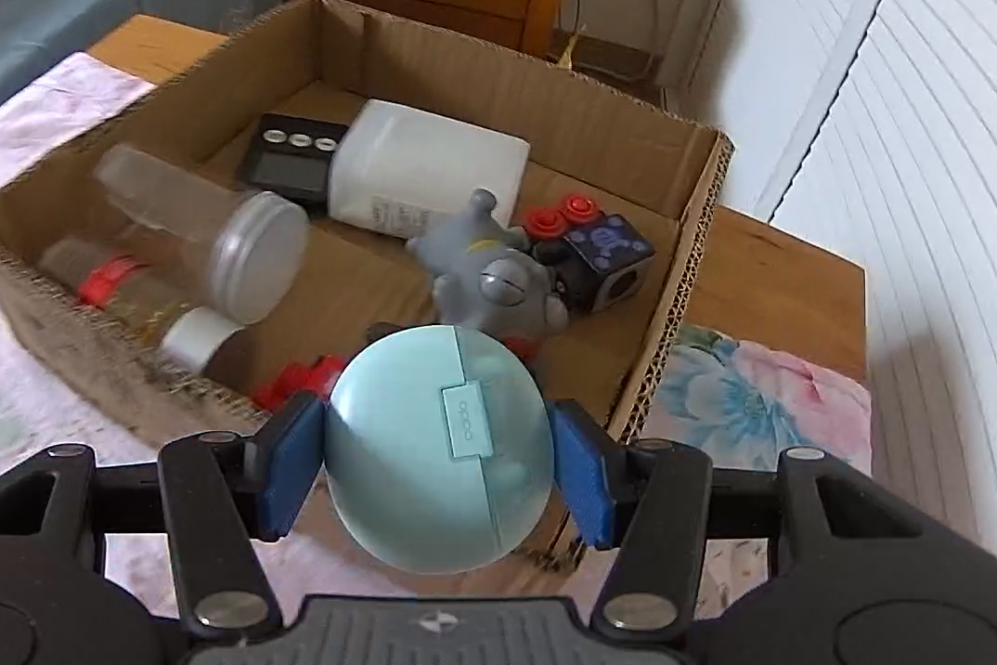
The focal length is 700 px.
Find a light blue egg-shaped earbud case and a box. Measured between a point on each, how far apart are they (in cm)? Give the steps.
Light blue egg-shaped earbud case: at (439, 445), depth ≈ 13.0 cm
Box: at (685, 282), depth ≈ 24.6 cm
Difference across the image ≈ 9.5 cm
Depth difference = 24.6 − 13.0 = 11.6 cm
Total distance = √(difference across the image² + depth difference²) = √(9.5² + 11.6²) = 15.0 cm
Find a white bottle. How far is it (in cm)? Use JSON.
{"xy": [430, 171], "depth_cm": 30.7}
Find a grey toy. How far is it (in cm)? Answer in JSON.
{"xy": [495, 278], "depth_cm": 24.7}
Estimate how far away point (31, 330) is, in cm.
24.6
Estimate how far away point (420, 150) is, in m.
0.313
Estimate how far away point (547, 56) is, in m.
1.165
